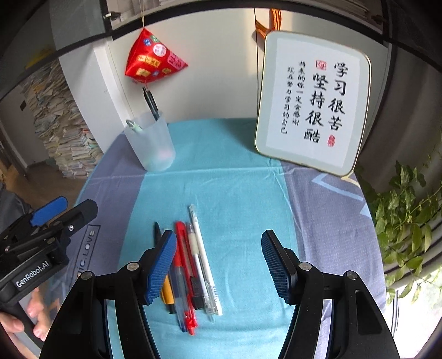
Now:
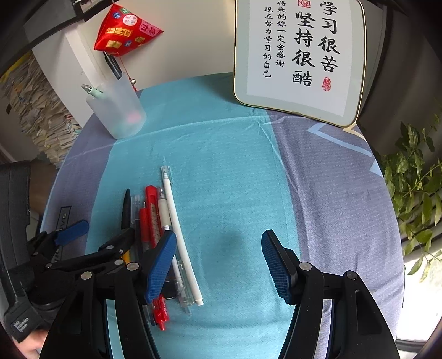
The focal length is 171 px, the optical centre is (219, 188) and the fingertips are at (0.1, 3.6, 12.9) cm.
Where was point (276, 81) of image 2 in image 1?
[291, 137]
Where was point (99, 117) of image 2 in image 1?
[134, 149]
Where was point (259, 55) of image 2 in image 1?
[279, 113]
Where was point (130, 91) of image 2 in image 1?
[165, 130]
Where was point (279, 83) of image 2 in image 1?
[293, 139]
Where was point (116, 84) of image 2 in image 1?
[155, 124]
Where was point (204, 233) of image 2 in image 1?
[231, 260]
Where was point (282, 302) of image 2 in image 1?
[287, 311]
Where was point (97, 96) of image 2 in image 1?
[138, 132]
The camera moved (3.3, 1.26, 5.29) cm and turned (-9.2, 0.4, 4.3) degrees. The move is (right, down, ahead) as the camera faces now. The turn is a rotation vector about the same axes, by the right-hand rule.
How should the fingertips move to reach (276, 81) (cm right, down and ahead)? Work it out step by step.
Same point in image 1: (291, 137)
Lens distortion: too large to triangulate
Depth ≈ 19.4 cm
Right of the camera ≈ 8.0 cm
Down from the camera ≈ -15.0 cm
From the fingertips = (right, down, depth) − fingertips = (8.0, -15.0, 19.4) − (0.1, 3.6, 12.9) = (7.9, -18.6, 6.5) cm
Between the fingers? no
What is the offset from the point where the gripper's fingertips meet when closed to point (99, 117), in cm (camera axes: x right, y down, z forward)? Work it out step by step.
Same point in image 1: (134, 149)
Lens distortion: too large to triangulate
Depth ≈ 20.5 cm
Right of the camera ≈ -19.1 cm
Down from the camera ≈ -11.4 cm
From the fingertips = (right, down, depth) − fingertips = (-19.1, -11.4, 20.5) − (0.1, 3.6, 12.9) = (-19.2, -15.0, 7.6) cm
Between the fingers? no
